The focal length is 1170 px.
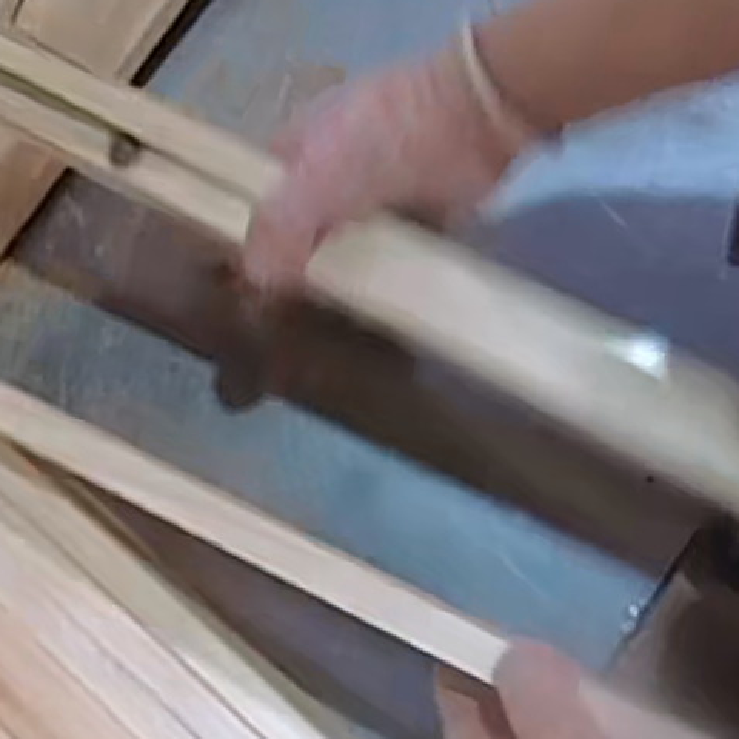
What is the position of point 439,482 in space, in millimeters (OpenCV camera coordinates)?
(37, 59, 612)

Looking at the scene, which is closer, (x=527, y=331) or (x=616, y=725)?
(x=616, y=725)

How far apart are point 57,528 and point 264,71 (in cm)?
29.2

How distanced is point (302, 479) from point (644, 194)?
0.248m

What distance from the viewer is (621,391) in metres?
0.508

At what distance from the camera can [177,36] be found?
669 millimetres

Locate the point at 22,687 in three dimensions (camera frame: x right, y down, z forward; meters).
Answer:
(-0.158, 0.145, 0.540)

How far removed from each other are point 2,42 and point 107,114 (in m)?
0.059

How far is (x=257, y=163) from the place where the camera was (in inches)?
20.89

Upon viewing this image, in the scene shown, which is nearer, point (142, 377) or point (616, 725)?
point (616, 725)

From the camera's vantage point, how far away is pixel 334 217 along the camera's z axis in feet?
1.680

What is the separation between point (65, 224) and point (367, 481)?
0.227 meters

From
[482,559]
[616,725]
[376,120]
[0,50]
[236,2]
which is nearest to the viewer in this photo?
[616,725]

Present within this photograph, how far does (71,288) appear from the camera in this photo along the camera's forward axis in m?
0.672

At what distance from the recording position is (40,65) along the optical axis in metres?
0.549

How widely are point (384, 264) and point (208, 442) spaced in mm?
172

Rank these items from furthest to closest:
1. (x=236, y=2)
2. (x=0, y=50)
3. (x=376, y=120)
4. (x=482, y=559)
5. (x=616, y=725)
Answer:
(x=236, y=2) > (x=482, y=559) > (x=0, y=50) > (x=376, y=120) > (x=616, y=725)

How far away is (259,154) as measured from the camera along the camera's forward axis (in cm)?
53.0

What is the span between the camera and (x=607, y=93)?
1.564 ft

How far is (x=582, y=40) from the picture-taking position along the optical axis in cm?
46.6

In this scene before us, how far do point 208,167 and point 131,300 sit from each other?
6.34 inches

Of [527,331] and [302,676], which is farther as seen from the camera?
[302,676]

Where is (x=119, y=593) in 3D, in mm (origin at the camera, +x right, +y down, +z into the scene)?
(-115, 104, 545)
